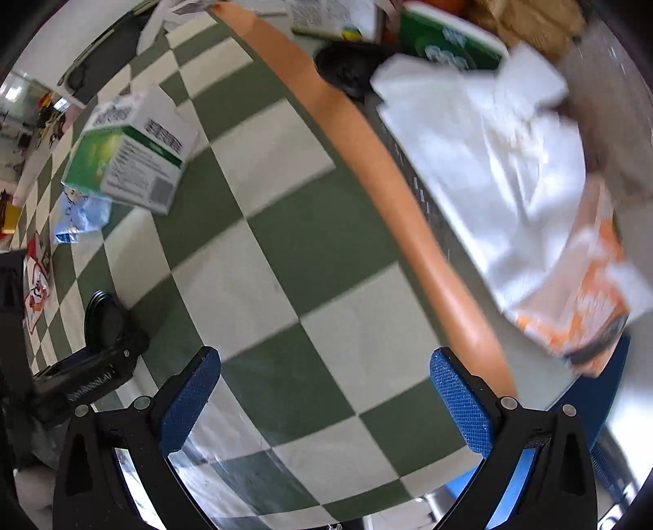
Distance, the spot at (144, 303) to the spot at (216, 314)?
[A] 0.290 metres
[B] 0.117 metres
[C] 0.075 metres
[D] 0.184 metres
[C] 0.075 metres
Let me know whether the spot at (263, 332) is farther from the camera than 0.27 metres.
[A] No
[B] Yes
[A] No
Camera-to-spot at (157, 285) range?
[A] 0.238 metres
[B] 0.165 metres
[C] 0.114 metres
[B] 0.165 metres
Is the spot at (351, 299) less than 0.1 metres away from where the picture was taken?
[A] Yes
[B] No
[B] No
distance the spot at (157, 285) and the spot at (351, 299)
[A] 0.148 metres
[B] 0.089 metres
[A] 0.148 metres
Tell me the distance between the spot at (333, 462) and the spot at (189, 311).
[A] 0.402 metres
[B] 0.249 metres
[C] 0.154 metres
[C] 0.154 metres
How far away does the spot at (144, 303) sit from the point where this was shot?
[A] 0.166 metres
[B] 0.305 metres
[A] 0.166 metres
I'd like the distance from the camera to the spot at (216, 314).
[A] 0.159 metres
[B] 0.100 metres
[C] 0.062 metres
[A] 0.159 metres
